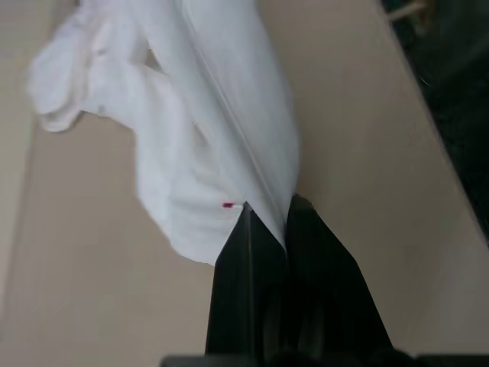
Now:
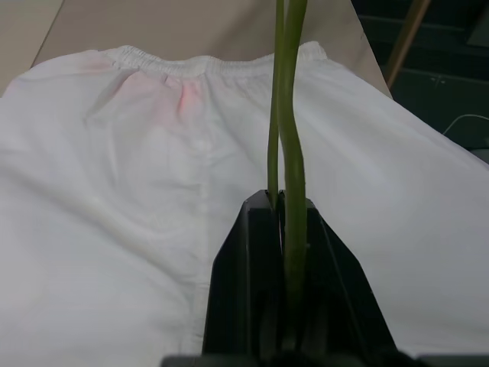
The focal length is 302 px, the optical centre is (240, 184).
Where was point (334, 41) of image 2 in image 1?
out of view
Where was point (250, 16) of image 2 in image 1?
out of view
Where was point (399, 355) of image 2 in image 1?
on the gripper
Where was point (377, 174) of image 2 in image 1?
out of view
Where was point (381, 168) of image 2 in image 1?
out of view
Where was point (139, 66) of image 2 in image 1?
out of view
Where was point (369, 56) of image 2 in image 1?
out of view
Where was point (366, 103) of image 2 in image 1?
out of view
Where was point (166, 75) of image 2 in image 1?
out of view
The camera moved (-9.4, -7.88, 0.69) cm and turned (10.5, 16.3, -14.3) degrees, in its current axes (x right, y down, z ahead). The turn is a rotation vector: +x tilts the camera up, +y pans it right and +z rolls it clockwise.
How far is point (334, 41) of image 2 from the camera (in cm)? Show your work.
Match in image 1: out of view, so can't triangulate
Depth by eye ≈ 32.4 cm
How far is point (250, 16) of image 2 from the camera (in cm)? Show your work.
Match in image 1: out of view, so can't triangulate
Depth by eye ≈ 36.1 cm
